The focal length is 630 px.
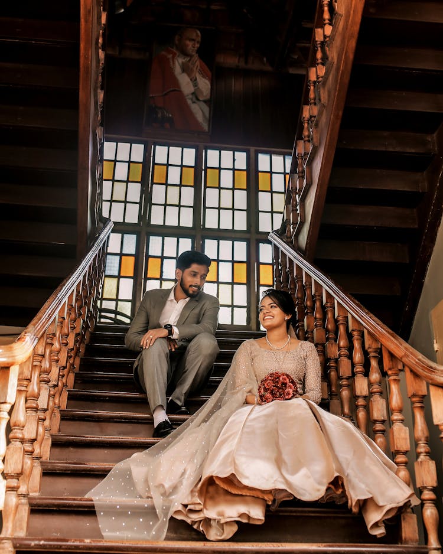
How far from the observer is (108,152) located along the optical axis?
7.49 meters

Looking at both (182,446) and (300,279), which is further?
(300,279)

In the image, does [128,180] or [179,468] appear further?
[128,180]

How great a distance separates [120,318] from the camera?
6.60 meters

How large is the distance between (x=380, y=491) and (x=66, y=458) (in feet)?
5.27

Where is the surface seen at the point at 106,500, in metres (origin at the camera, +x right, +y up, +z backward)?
(-0.50, -0.96, -2.74)

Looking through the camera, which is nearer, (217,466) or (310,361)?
(217,466)

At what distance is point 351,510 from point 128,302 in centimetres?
424

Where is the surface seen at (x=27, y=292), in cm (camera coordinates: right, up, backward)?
(-167, -13, -546)

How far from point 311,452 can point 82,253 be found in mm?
2823

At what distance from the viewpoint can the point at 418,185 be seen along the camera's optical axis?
4.78 metres

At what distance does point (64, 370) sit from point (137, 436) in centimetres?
60

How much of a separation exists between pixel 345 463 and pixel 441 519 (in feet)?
5.72

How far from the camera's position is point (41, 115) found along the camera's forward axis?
477 centimetres

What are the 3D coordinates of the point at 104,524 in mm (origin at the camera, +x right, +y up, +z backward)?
(-488, -1036, -2654)

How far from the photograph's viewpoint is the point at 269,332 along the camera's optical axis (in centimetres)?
397

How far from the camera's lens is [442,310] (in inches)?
178

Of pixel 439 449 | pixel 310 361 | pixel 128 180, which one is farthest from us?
pixel 128 180

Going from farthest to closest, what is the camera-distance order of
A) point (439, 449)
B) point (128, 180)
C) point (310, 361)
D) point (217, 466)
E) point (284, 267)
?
1. point (128, 180)
2. point (284, 267)
3. point (439, 449)
4. point (310, 361)
5. point (217, 466)

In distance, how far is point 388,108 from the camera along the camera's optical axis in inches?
177

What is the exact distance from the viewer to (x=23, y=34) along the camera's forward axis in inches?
176

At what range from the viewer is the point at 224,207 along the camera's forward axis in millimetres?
7309

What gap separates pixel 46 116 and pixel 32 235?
987mm
